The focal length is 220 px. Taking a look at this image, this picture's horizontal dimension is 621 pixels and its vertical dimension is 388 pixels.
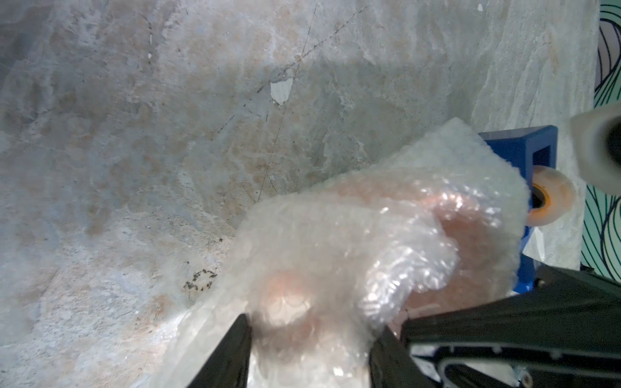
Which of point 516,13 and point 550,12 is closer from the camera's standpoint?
point 516,13

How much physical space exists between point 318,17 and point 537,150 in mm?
204

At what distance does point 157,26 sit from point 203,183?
88 mm

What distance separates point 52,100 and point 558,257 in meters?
0.641

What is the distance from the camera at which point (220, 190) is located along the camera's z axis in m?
0.149

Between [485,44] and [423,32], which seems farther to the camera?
[485,44]

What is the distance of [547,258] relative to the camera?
0.359 meters

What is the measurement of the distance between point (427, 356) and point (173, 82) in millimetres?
190

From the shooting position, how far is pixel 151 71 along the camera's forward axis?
5.01 inches

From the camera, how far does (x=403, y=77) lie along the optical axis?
0.201 metres

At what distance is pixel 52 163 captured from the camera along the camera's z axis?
11.5 cm

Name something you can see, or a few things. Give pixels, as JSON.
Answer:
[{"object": "orange mug", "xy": [466, 218]}, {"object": "bubble wrap", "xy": [353, 215]}]

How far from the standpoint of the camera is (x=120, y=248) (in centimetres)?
13.1

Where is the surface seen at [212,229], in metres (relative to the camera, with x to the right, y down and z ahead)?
(-0.065, 0.021, 0.150)

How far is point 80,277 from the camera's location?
0.125m

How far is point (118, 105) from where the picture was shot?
0.123 meters

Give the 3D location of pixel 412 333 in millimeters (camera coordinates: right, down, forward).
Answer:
(47, 56, 95)

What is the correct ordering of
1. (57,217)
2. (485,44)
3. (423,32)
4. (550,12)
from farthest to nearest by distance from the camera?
(550,12) → (485,44) → (423,32) → (57,217)
